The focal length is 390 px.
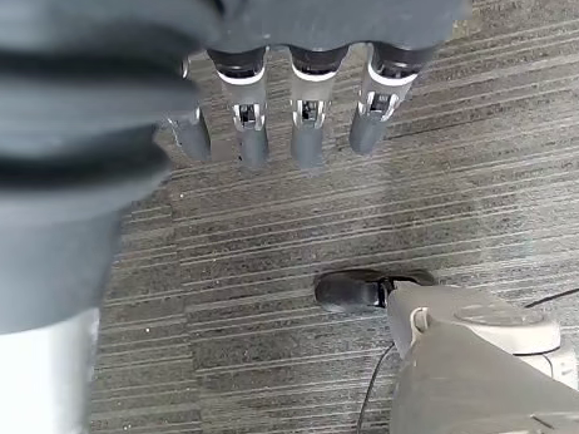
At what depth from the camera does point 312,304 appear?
0.650 m

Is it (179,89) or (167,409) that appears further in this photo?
(167,409)

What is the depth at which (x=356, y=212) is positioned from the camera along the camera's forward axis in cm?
64.2

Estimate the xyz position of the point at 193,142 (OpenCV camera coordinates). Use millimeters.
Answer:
(-45, -35, 185)

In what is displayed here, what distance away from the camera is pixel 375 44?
0.367ft

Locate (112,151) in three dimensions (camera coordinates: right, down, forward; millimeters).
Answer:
(-28, -10, 61)

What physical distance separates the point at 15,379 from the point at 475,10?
730mm

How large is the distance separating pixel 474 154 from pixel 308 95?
0.541 m

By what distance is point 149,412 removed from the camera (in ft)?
2.199

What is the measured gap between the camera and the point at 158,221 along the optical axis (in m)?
0.665

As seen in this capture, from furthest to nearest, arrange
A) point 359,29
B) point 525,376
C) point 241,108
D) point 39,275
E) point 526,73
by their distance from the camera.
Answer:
point 526,73 → point 525,376 → point 241,108 → point 359,29 → point 39,275

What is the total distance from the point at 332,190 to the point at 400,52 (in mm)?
534

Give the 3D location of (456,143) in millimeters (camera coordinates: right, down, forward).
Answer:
(258, -113, 628)

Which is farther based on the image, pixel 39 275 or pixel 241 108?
pixel 241 108

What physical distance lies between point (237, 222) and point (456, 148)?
365mm

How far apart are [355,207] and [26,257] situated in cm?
60.1

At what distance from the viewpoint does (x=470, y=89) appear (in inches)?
24.60

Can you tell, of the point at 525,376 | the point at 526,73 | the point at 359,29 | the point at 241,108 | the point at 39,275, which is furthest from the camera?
the point at 526,73

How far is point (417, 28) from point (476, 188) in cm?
59.1

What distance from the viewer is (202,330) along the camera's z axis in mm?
662

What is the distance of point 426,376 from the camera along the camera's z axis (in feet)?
0.873

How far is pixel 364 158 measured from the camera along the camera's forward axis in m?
0.639

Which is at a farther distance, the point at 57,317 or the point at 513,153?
the point at 513,153
